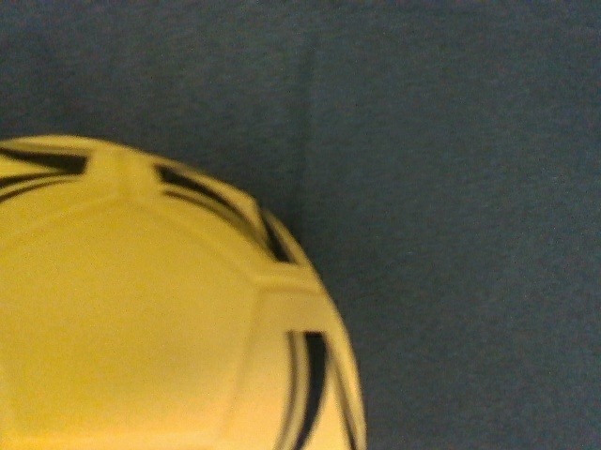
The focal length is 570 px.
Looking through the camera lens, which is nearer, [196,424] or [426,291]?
[196,424]

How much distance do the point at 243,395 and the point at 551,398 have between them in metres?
0.162

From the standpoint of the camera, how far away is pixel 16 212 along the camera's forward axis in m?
0.114

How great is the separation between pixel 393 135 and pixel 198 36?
0.288 feet

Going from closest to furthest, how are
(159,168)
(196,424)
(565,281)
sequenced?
(196,424) < (159,168) < (565,281)

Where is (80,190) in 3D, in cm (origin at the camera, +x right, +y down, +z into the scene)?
(-4.7, -0.8, 12.3)

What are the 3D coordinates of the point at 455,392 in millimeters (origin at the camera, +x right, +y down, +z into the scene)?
(61, 66, 228)

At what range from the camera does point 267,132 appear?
229 millimetres

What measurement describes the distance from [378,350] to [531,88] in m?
0.120

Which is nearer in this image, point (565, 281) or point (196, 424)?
point (196, 424)

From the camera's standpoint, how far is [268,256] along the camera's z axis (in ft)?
0.446

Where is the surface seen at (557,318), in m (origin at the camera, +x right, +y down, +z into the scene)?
(0.101, 0.036, 0.227)

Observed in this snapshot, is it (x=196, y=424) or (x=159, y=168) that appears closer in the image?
(x=196, y=424)

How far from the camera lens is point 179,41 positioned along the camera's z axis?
0.754 feet

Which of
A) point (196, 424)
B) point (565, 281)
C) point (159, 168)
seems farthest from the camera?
point (565, 281)

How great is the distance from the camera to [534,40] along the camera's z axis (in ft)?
0.745

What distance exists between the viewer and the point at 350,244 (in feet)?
0.749

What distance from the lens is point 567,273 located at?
22.7 cm

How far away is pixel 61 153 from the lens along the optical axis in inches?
5.42

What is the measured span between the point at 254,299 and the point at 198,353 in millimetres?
19

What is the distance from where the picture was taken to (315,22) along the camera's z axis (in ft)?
0.750

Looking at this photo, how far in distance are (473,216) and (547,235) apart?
29mm

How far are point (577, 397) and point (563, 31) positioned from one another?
0.473ft
